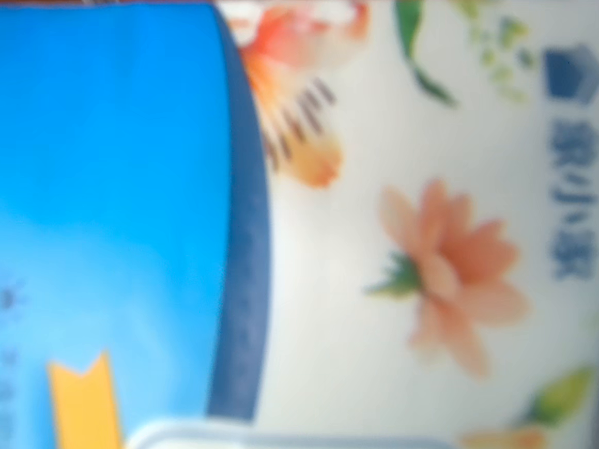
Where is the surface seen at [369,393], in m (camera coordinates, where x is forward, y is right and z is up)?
(0.060, 0.011, -0.026)

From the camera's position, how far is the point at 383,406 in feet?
0.20

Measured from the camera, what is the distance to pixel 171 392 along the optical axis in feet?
0.18

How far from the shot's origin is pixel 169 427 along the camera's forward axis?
5.6 cm

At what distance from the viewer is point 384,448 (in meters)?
0.06

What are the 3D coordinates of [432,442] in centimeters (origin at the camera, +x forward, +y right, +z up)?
(5.8, 2.0, -3.1)

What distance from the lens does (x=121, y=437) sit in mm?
55

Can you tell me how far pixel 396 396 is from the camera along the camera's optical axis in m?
0.06

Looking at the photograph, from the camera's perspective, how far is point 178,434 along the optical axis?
0.06 meters

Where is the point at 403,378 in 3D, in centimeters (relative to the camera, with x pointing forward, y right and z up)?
(6.1, 1.7, -2.3)

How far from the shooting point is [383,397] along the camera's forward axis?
0.06m

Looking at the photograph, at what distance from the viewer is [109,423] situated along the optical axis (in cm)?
5.5
